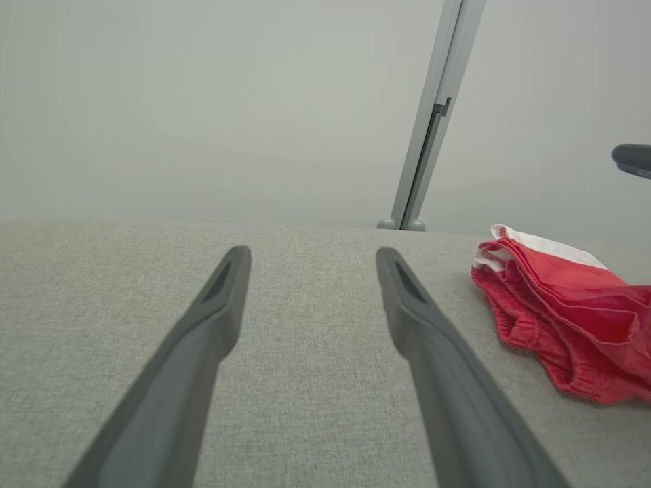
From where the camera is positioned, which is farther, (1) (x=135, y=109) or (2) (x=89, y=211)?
(2) (x=89, y=211)

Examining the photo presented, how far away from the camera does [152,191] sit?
26.23 inches

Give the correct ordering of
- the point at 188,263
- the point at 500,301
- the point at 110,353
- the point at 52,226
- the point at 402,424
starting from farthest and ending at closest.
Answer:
the point at 52,226 > the point at 188,263 > the point at 500,301 > the point at 110,353 > the point at 402,424

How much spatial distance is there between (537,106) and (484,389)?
2.471 ft

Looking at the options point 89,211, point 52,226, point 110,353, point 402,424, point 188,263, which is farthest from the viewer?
point 89,211

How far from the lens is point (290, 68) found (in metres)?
0.566

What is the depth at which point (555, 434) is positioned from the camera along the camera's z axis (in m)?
0.202

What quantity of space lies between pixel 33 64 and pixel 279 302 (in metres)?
0.632

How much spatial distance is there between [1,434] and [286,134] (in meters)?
0.564

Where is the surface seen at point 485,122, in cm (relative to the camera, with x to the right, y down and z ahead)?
(31.8, -24.2, 64.6)

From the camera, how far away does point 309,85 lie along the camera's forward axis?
58.4 centimetres

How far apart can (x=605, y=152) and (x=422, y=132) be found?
409 mm

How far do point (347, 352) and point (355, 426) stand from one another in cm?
5.3

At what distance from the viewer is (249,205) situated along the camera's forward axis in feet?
2.299

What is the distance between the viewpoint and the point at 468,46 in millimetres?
571

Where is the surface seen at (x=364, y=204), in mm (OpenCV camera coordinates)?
(85, -87, 720)

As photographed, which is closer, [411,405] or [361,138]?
[411,405]

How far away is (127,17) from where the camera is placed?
506 mm

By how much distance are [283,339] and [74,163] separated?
25.01 inches

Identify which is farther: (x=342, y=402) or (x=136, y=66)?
(x=136, y=66)

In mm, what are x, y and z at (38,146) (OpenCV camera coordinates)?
(-543, -186, 600)

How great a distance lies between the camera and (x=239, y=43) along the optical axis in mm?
540

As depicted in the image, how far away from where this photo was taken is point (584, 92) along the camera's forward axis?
2.048 feet
